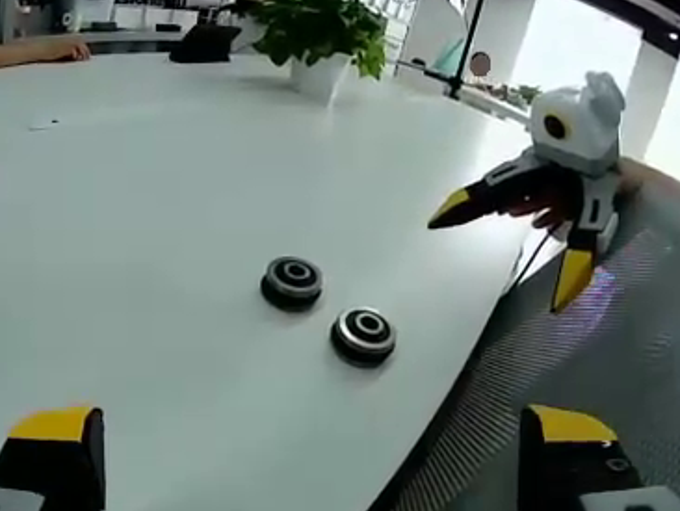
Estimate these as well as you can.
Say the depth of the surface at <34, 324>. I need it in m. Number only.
0.19
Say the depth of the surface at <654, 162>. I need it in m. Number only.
3.99
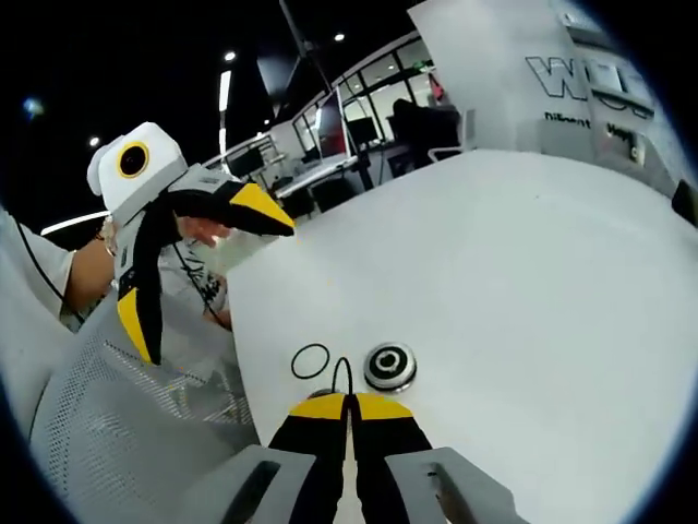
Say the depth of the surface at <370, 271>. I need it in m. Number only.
0.31
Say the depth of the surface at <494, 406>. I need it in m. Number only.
0.12
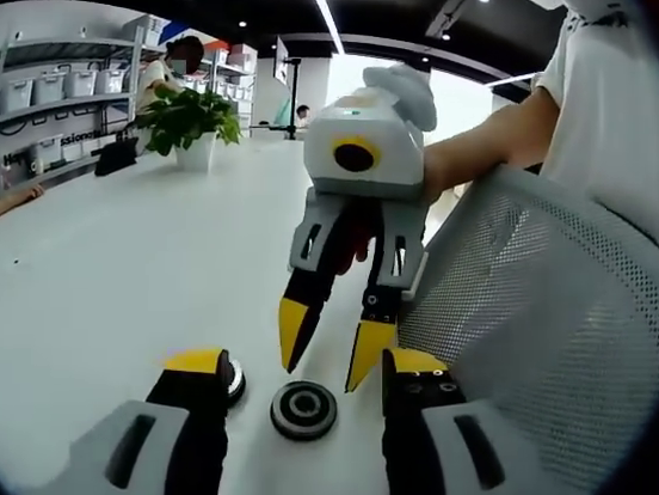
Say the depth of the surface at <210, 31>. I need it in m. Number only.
2.71
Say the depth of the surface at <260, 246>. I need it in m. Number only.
0.34
